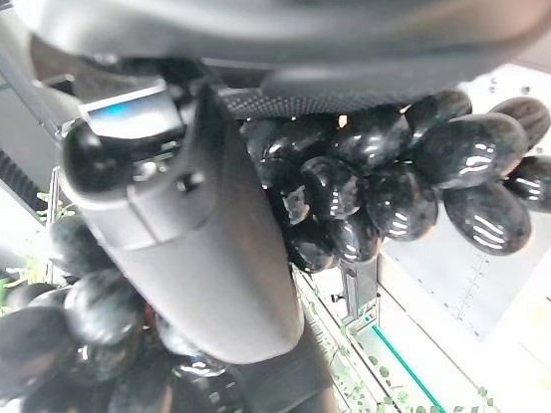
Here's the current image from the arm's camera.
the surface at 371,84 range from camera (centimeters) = 6.4
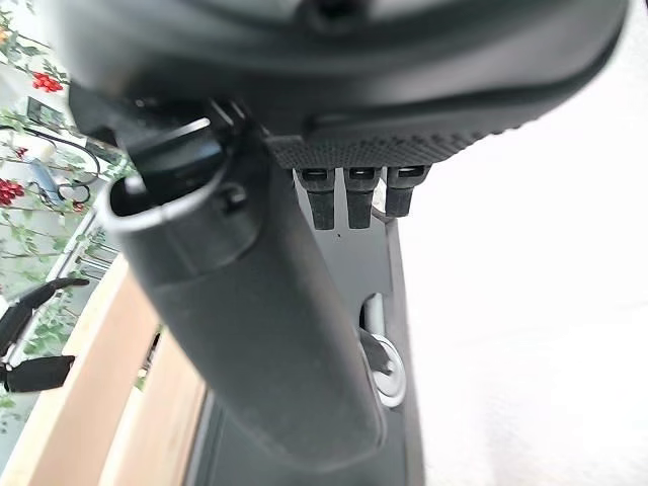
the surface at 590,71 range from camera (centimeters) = 4.8
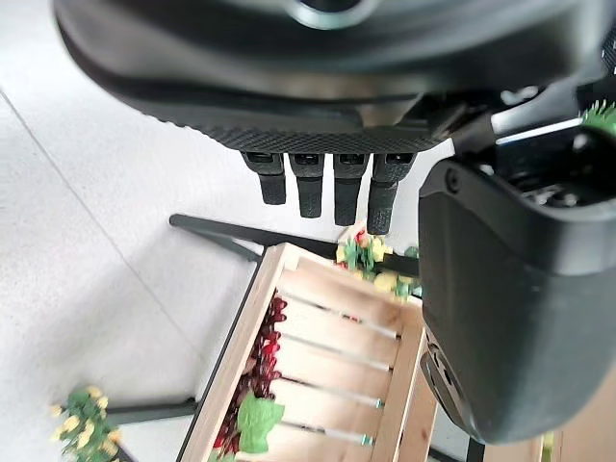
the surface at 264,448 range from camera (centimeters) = 36.8
